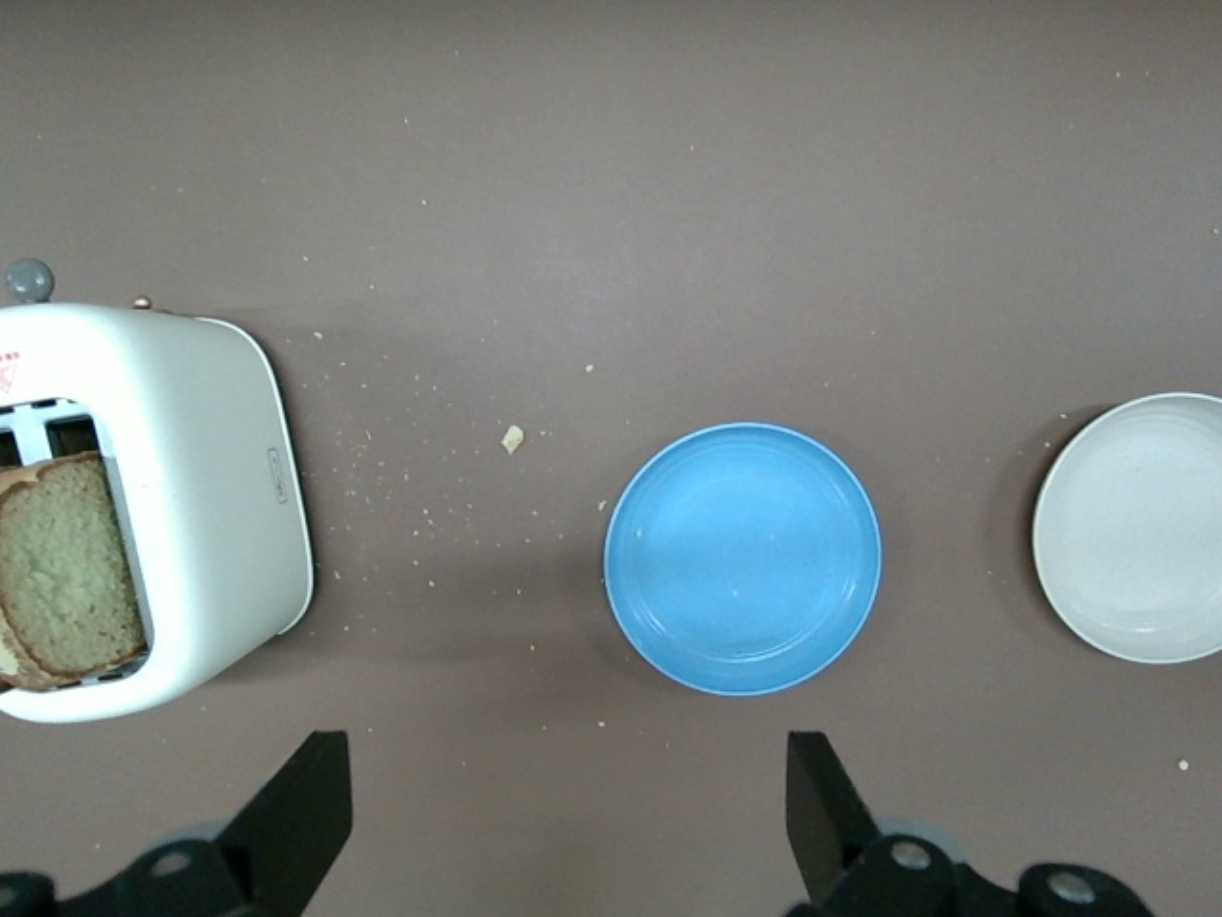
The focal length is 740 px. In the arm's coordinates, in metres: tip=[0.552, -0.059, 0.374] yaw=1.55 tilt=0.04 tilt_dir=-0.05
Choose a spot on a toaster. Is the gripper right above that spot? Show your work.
Toaster: at (167, 392)
Where the gripper would land: (604, 486)
Error right in the image ≈ -0.231 m
Error up in the image ≈ 0.076 m
Image right, in the arm's axes = (cos(yaw), sin(yaw)) = (cos(1.55), sin(1.55)) = (0.021, 1.000)
Image up, in the arm's axes = (-sin(yaw), cos(yaw)) = (-1.000, 0.021)
Move = error right × image right + error up × image up = -0.231 × (0.021, 1.000) + 0.076 × (-1.000, 0.021) = (-0.081, -0.229) m
Goal = tip + move = (0.552, -0.059) + (-0.081, -0.229) = (0.471, -0.288) m
Length of the move = √((-0.081)² + (-0.229)²) = 0.243 m
Lined up (within 0.02 m)? 0.243 ≥ 0.02, so no
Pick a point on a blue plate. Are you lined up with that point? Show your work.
Blue plate: at (745, 545)
Where the gripper would land: (604, 486)
Error right in the image ≈ 0.103 m
Error up in the image ≈ -0.045 m
Image right, in the arm's axes = (cos(yaw), sin(yaw)) = (cos(1.55), sin(1.55)) = (0.021, 1.000)
Image up, in the arm's axes = (-sin(yaw), cos(yaw)) = (-1.000, 0.021)
Move = error right × image right + error up × image up = 0.103 × (0.021, 1.000) + (-0.045) × (-1.000, 0.021) = (0.047, 0.102) m
Goal = tip + move = (0.552, -0.059) + (0.047, 0.102) = (0.599, 0.043) m
Length of the move = √(0.047² + 0.102²) = 0.112 m
Lined up (within 0.02 m)? 0.112 ≥ 0.02, so no
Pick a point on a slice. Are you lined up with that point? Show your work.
Slice: at (69, 612)
Where the gripper would land: (604, 486)
Error right in the image ≈ -0.281 m
Error up in the image ≈ -0.038 m
Image right, in the arm's axes = (cos(yaw), sin(yaw)) = (cos(1.55), sin(1.55)) = (0.021, 1.000)
Image up, in the arm's axes = (-sin(yaw), cos(yaw)) = (-1.000, 0.021)
Move = error right × image right + error up × image up = -0.281 × (0.021, 1.000) + (-0.038) × (-1.000, 0.021) = (0.032, -0.282) m
Goal = tip + move = (0.552, -0.059) + (0.032, -0.282) = (0.584, -0.341) m
Length of the move = √(0.032² + (-0.282)²) = 0.284 m
Lined up (within 0.02 m)? 0.284 ≥ 0.02, so no
